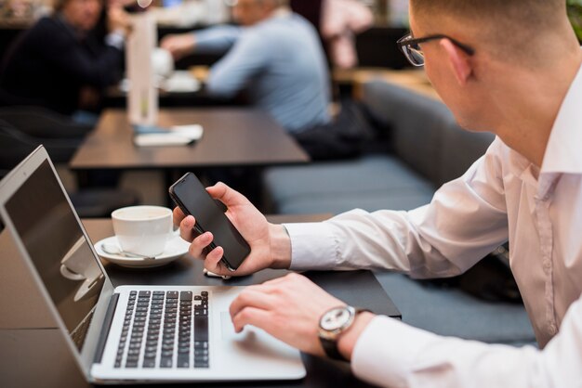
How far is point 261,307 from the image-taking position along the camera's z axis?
1.02 m

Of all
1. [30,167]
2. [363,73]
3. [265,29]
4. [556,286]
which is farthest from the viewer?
[363,73]

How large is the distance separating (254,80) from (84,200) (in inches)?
57.9

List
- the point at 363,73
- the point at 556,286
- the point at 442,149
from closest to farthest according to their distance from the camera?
the point at 556,286, the point at 442,149, the point at 363,73

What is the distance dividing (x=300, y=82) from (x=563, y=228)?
294cm

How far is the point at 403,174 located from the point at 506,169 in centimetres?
217

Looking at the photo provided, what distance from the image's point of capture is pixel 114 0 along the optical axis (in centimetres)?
546

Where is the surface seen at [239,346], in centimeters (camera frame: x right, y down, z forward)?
(-7, 20, 100)

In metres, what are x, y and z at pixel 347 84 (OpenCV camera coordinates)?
(0.48, -0.93, 6.56)

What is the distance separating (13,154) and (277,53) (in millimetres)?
1602

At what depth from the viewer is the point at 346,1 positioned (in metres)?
6.09

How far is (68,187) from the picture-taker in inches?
156

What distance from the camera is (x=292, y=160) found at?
8.30 ft

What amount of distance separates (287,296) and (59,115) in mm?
3439

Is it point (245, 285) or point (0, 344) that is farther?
point (245, 285)

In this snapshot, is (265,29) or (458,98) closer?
(458,98)

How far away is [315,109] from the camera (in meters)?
4.09

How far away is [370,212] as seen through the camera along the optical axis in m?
1.48

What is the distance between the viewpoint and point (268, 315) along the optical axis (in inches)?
39.6

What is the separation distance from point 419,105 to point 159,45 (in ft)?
10.5

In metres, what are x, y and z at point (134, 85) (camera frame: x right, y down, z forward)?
(-0.59, -0.41, 2.91)

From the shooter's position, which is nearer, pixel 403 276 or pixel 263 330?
pixel 263 330

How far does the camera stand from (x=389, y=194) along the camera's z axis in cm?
315
